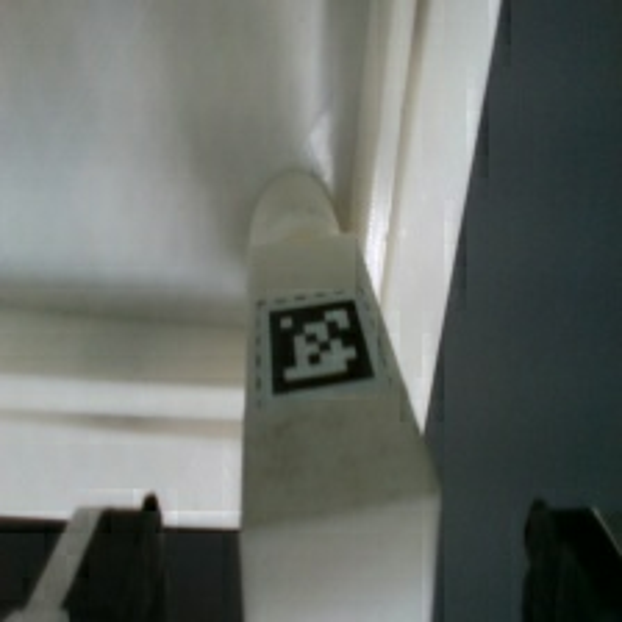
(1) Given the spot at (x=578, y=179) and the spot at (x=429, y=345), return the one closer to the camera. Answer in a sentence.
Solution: Out of the spot at (x=578, y=179) and the spot at (x=429, y=345), closest to the camera is the spot at (x=429, y=345).
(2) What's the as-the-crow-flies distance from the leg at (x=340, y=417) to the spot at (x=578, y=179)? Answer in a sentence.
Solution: The distance separating the leg at (x=340, y=417) and the spot at (x=578, y=179) is roughly 0.142 m.
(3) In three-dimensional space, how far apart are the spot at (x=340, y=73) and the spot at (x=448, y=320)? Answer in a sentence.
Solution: Taking depth into account, the spot at (x=340, y=73) and the spot at (x=448, y=320) are 0.073 m apart.
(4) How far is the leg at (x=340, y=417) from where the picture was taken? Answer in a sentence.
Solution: The z-distance from the camera to the leg at (x=340, y=417) is 0.080 m.
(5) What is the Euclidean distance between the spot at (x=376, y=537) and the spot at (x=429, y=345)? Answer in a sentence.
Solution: A straight line from the spot at (x=376, y=537) to the spot at (x=429, y=345) would be 0.084 m long.
